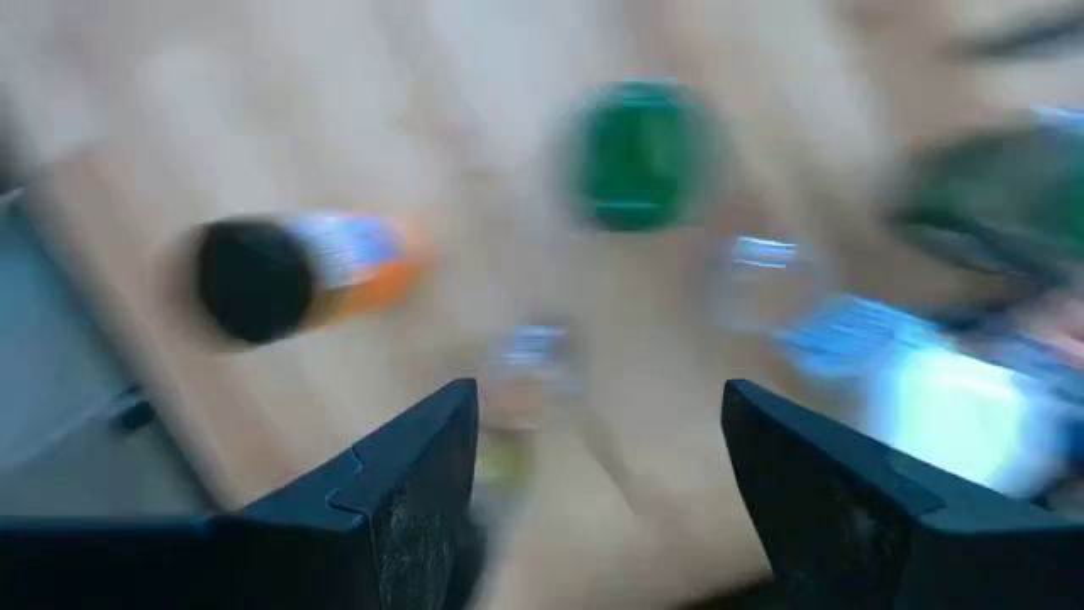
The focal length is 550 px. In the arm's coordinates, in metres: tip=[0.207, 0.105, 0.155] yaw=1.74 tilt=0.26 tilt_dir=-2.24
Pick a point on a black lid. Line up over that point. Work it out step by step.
Black lid: pixel (254, 271)
Where the gripper would land: (634, 288)
Error right in the picture ≈ -0.123 m
Error up in the picture ≈ 0.018 m
Picture right, in the arm's axes = (cos(yaw), sin(yaw)) = (cos(1.74), sin(1.74)) = (-0.168, 0.986)
Picture up, in the arm's axes = (-sin(yaw), cos(yaw)) = (-0.986, -0.168)
Move = error right × picture right + error up × picture up = -0.123 × (-0.168, 0.986) + 0.018 × (-0.986, -0.168) = (0.003, -0.124) m
New position = tip + move = (0.207, 0.105) + (0.003, -0.124) = (0.210, -0.019) m
Length of the move = √(0.003² + (-0.124)²) = 0.124 m
Lined up before moving (within 0.02 m)? 0.124 ≥ 0.02, so no
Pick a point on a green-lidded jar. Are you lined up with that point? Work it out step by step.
Green-lidded jar: pixel (646, 141)
Where the gripper would land: (634, 288)
Error right in the picture ≈ 0.007 m
Error up in the picture ≈ 0.058 m
Picture right, in the arm's axes = (cos(yaw), sin(yaw)) = (cos(1.74), sin(1.74)) = (-0.168, 0.986)
Picture up, in the arm's axes = (-sin(yaw), cos(yaw)) = (-0.986, -0.168)
Move = error right × picture right + error up × picture up = 0.007 × (-0.168, 0.986) + 0.058 × (-0.986, -0.168) = (-0.058, -0.003) m
New position = tip + move = (0.207, 0.105) + (-0.058, -0.003) = (0.149, 0.102) m
Length of the move = √((-0.058)² + (-0.003)²) = 0.058 m
Lined up (within 0.02 m)? 0.058 ≥ 0.02, so no
